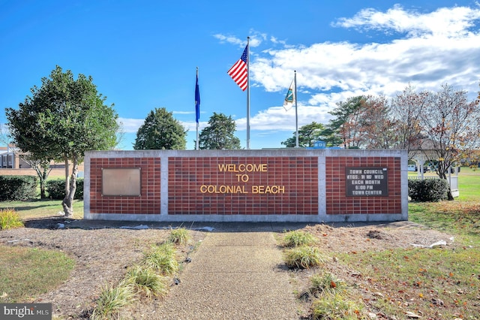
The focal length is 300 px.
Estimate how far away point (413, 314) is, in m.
4.049
